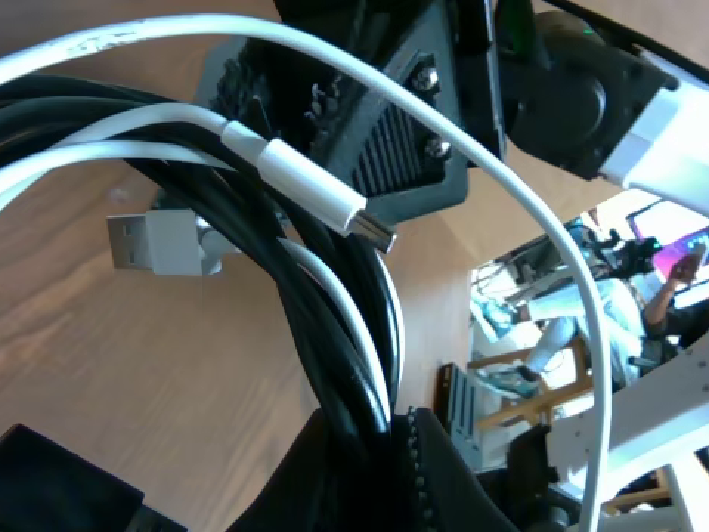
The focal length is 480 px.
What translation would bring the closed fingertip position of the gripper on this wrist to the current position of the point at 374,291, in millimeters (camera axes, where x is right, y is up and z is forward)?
(1, 28, 7)

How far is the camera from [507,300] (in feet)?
7.560

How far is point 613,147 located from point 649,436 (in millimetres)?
248

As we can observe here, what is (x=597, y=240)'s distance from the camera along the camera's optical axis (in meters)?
2.389

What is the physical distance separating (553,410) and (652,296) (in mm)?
687

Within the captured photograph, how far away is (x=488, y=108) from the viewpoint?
0.159 meters

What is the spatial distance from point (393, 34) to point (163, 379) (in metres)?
0.312

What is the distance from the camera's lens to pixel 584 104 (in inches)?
8.34

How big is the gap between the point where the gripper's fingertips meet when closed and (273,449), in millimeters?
339

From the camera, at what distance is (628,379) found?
1.929 m

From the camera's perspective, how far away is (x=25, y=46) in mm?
398

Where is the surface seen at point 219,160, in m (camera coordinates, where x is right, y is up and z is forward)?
(-0.027, 0.021, 0.095)

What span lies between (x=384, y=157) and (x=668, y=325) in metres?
2.299

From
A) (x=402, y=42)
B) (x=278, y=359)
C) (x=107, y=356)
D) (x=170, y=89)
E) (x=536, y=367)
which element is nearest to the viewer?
(x=402, y=42)

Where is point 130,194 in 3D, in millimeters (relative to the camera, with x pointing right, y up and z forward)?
(-189, 61, 411)

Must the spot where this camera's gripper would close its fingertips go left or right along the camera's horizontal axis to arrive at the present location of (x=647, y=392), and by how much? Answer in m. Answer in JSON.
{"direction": "right", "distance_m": 0.229}

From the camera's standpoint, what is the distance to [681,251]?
6.994ft

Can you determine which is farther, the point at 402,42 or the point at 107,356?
the point at 107,356

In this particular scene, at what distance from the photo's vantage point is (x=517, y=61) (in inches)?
8.34

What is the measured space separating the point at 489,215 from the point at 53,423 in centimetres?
80.8

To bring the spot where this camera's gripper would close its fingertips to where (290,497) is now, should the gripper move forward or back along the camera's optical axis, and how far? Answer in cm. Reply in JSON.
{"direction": "back", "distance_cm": 3.4}

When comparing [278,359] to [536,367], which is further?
[536,367]

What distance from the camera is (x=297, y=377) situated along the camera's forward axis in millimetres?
463

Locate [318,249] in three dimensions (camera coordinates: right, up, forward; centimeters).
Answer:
(-0.7, 0.4, 10.1)

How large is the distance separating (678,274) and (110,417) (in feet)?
7.727

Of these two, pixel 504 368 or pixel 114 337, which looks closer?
pixel 114 337

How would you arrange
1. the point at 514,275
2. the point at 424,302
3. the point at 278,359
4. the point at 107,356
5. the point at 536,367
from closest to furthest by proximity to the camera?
the point at 107,356 < the point at 278,359 < the point at 424,302 < the point at 536,367 < the point at 514,275
